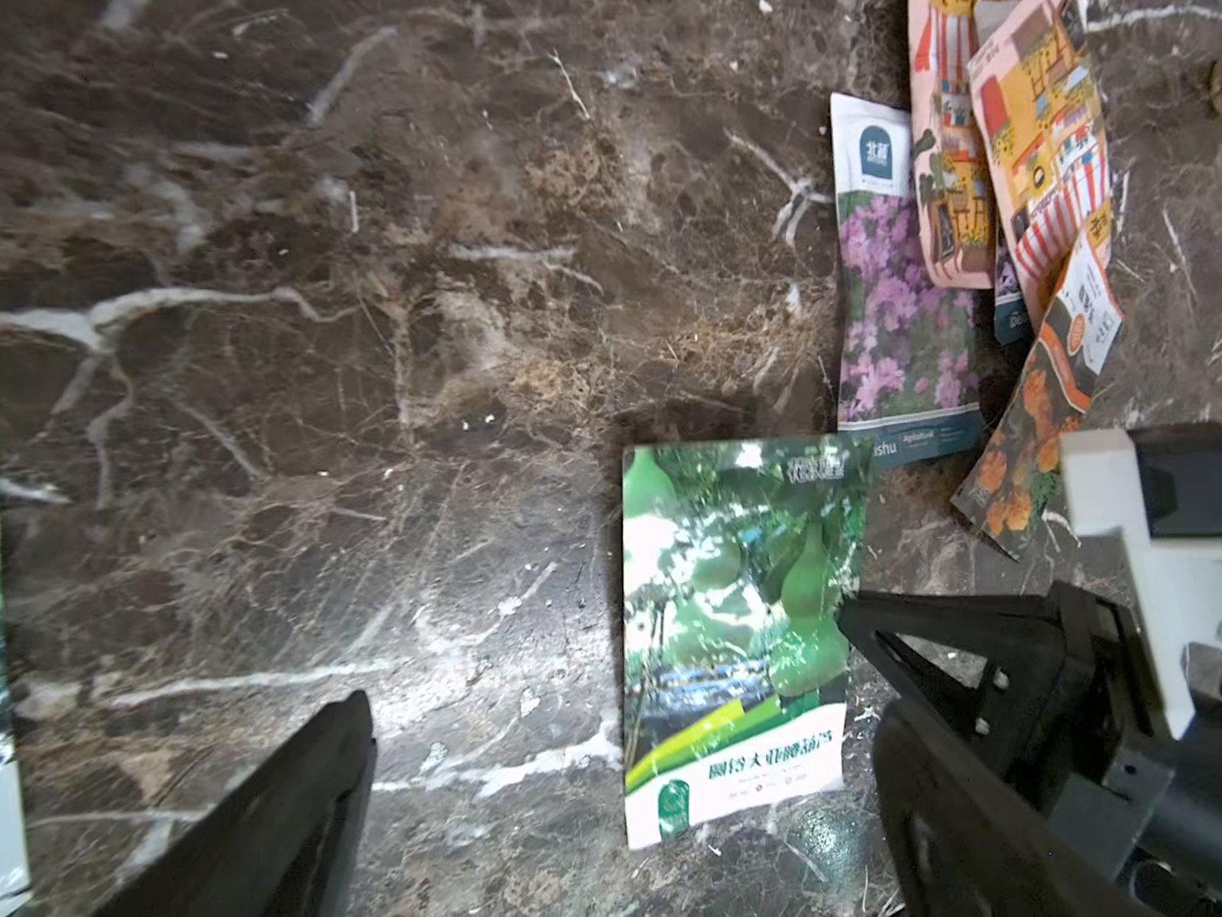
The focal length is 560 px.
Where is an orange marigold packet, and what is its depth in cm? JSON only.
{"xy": [1036, 402], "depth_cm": 33.6}
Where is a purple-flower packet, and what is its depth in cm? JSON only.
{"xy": [906, 323], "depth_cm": 29.2}
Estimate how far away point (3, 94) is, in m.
0.151
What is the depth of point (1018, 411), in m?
0.324
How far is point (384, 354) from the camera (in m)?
0.194
